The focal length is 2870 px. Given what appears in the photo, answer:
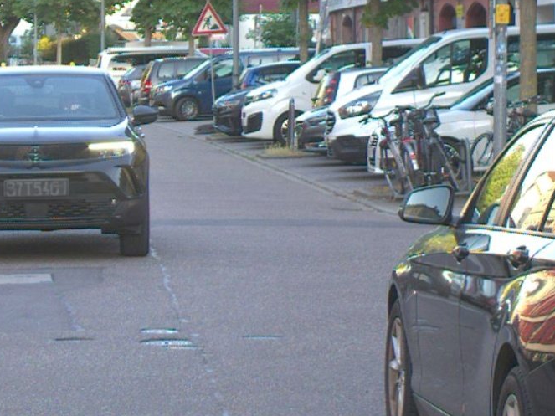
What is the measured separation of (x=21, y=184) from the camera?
22.0 m

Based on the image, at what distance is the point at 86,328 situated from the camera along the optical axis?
1663 centimetres

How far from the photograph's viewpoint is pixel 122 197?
2230 cm

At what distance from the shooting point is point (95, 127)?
2257cm

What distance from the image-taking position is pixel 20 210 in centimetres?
2235

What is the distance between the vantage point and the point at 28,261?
2222 centimetres

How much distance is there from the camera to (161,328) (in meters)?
16.7

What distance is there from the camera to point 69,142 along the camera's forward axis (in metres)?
22.2
